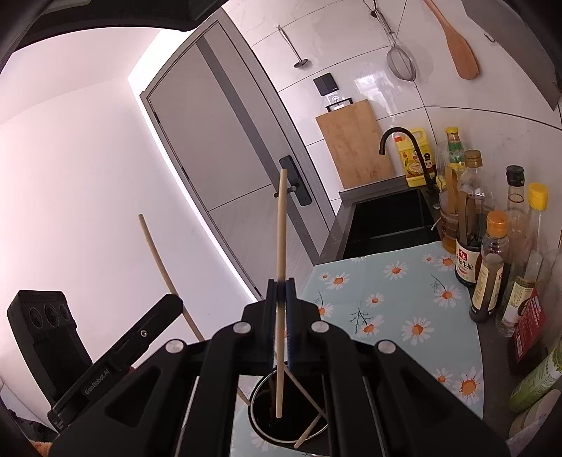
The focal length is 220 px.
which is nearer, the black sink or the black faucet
Checking the black sink against the black faucet, the one with less depth is the black faucet.
